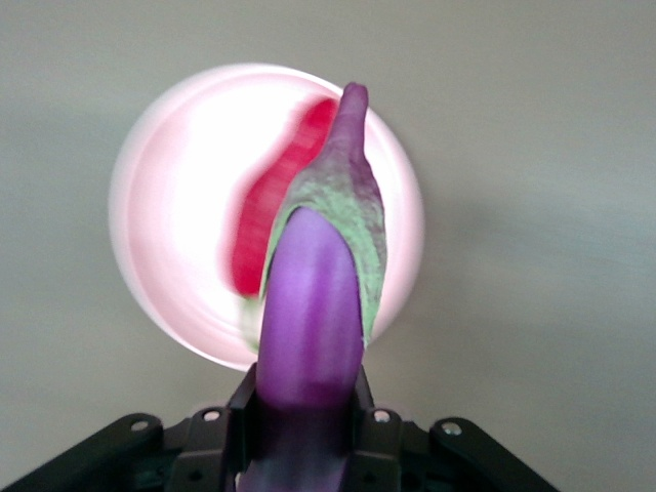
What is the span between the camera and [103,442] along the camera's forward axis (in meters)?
0.102

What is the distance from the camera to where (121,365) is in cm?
31.2

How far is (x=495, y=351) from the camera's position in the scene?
279mm

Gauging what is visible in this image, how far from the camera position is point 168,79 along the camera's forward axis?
276mm

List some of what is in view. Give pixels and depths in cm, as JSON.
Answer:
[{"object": "pink plate", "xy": [174, 205], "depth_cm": 28.0}, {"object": "red chili pepper", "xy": [256, 223], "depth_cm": 27.7}, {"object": "eggplant", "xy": [313, 319], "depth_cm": 11.6}]

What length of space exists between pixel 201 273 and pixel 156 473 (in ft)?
0.632

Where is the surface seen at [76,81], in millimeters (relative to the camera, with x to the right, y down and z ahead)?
(-183, -121, 283)

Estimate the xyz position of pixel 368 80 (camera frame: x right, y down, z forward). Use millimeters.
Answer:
(25, -112, 261)

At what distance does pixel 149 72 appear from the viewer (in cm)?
27.6

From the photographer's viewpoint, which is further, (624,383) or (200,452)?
(624,383)

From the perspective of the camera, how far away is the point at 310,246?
0.116 m

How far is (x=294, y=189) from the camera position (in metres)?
0.123

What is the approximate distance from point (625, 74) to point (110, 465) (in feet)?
1.060

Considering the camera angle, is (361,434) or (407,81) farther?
(407,81)

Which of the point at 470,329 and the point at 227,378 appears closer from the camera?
the point at 470,329

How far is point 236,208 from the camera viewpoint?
278 mm

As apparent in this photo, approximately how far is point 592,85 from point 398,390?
24.0cm

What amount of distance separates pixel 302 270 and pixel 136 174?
20.4 centimetres
